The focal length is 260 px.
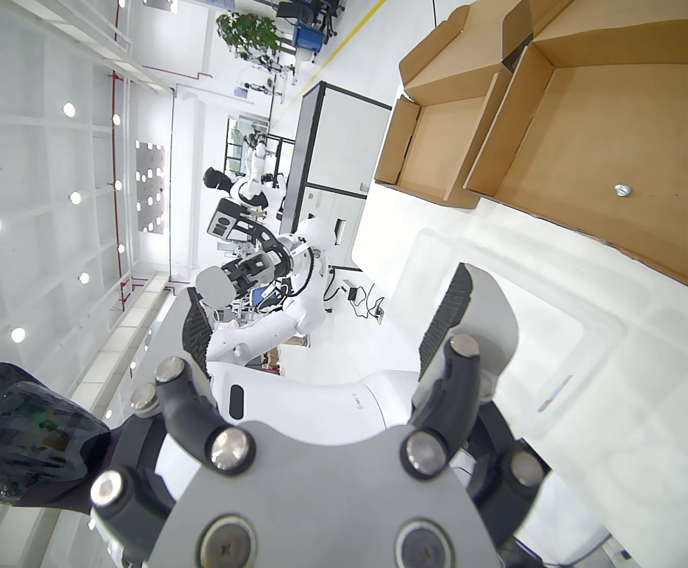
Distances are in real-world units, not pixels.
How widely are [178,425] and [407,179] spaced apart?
28.62 inches

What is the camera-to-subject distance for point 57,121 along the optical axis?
3237 mm

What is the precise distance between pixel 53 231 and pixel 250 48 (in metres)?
4.230

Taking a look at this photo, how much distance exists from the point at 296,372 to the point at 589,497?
423.3 centimetres

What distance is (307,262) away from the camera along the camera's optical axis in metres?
0.476

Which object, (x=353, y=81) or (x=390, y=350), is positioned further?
(x=353, y=81)

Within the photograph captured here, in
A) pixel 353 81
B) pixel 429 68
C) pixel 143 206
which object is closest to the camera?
pixel 429 68

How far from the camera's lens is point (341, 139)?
0.989 meters

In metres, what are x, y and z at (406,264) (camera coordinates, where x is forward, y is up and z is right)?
(0.650, 0.028, 0.188)

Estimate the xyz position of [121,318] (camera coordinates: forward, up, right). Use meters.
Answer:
(5.078, -0.842, -4.182)

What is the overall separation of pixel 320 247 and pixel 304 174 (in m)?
0.590

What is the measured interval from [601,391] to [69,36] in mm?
5642

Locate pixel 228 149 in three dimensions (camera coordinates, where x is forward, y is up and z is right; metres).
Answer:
(5.018, 2.487, -2.011)

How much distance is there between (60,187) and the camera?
139.31 inches

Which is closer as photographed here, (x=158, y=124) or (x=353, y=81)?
(x=353, y=81)

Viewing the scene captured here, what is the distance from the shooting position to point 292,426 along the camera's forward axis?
41.4cm

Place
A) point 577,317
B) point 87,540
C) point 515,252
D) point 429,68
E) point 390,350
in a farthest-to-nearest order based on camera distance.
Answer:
point 87,540 → point 390,350 → point 429,68 → point 515,252 → point 577,317

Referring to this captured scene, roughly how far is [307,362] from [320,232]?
3766mm

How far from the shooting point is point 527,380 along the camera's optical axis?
13.92 inches

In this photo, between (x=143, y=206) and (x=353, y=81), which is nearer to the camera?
(x=353, y=81)

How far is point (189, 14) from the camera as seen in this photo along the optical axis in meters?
4.090

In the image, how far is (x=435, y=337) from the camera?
87 millimetres

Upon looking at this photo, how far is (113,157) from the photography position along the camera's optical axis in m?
4.619
